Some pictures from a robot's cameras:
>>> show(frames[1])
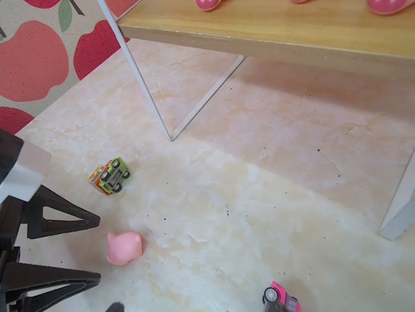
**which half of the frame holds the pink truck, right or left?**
right

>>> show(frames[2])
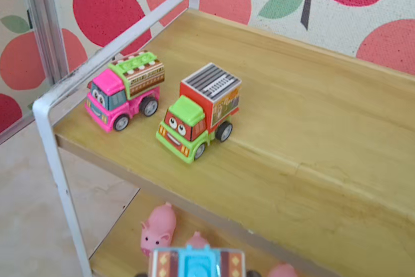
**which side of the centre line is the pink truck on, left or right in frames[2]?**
left

